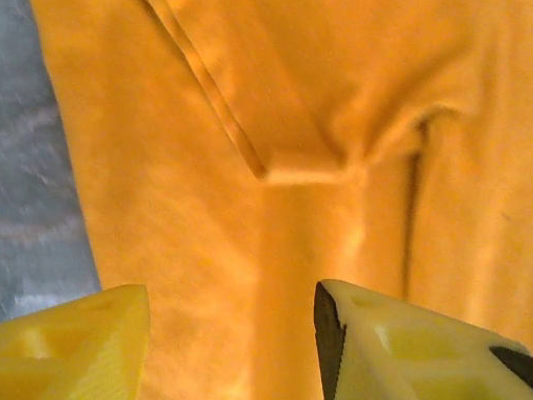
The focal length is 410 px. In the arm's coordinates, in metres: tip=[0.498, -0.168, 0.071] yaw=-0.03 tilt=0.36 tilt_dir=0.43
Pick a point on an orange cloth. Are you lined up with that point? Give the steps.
Orange cloth: at (357, 37)
Spot straight below the gripper: (183, 211)
Offset right in the image ≈ 0.062 m
Offset up in the image ≈ 0.056 m
Image right, in the arm's axes = (cos(yaw), sin(yaw)) = (cos(-0.03), sin(-0.03)) = (1.000, -0.030)
Image up, in the arm's axes = (-sin(yaw), cos(yaw)) = (0.030, 1.000)
Move = offset right · image right + offset up · image up = 0.062 · (1.000, -0.030) + 0.056 · (0.030, 1.000) = (0.064, 0.054) m
Goal = tip + move = (0.498, -0.168) + (0.064, 0.054) = (0.562, -0.114) m
Distance to move = √(0.064² + 0.054²) = 0.084 m
Lined up (within 0.02 m)? 0.084 ≥ 0.02, so no
